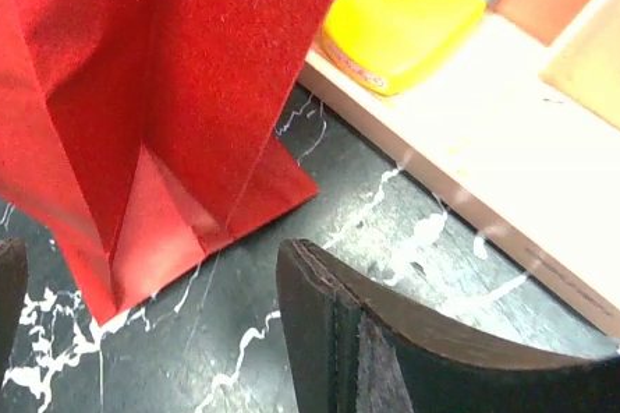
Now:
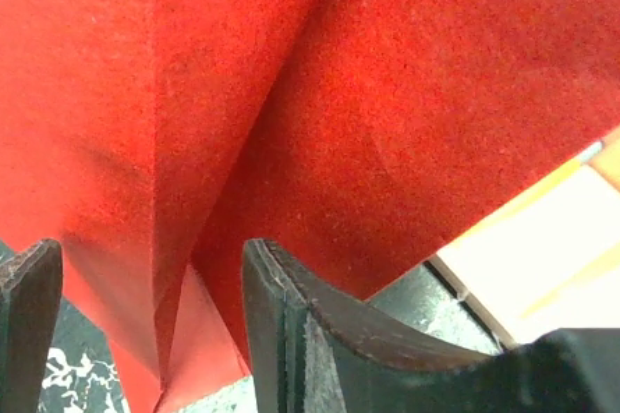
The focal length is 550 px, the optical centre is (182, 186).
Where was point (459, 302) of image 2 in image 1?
[399, 170]
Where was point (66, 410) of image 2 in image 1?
[34, 346]
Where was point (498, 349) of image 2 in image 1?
[440, 208]
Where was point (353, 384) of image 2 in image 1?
on the gripper
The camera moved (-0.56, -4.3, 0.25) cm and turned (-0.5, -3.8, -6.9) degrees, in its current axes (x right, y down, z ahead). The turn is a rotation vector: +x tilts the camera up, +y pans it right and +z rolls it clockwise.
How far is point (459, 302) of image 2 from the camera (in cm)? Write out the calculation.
Same point in image 1: (399, 170)
Lens distortion: small
Corrected for the turn = (399, 170) rotated by (0.5, 3.8, 6.9) degrees = (443, 194)
Parallax in y = 194 − 302 = -108 px
Pixels from centre = 194 − 186 = 8 px
Depth = (focal length × move down − pixels from centre × move ahead) / parallax = (550 × (-4.3) − 8 × 0.25) / (-108) = (-2365 − 2) / (-108) = -2367 / (-108) = 21.9 cm
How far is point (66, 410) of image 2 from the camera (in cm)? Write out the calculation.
Same point in image 1: (34, 346)
Lens distortion: small
Corrected for the turn = (34, 346) rotated by (0.5, 3.8, 6.9) degrees = (55, 322)
Parallax in y = 322 − 410 = -88 px
Pixels from centre = 322 − 186 = 136 px
Depth = (focal length × move down − pixels from centre × move ahead) / parallax = (550 × (-4.3) − 136 × 0.25) / (-88) = (-2365 − 34) / (-88) = -2399 / (-88) = 27.3 cm
